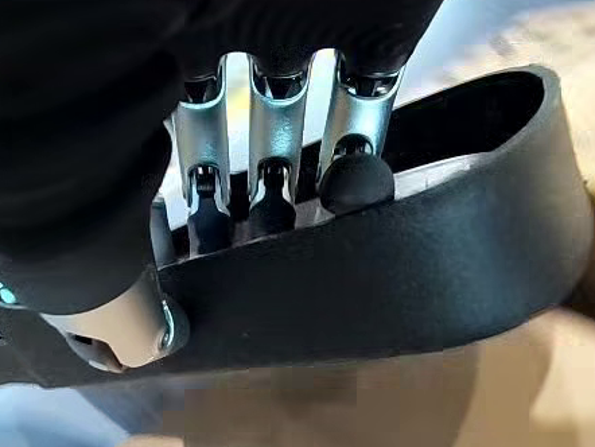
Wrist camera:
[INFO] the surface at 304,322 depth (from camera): 10.6 cm
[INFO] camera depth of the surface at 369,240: 9.3 cm
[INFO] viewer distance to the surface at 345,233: 9.4 cm
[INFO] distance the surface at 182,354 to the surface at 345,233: 6.6 cm
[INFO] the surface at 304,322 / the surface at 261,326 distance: 1.2 cm
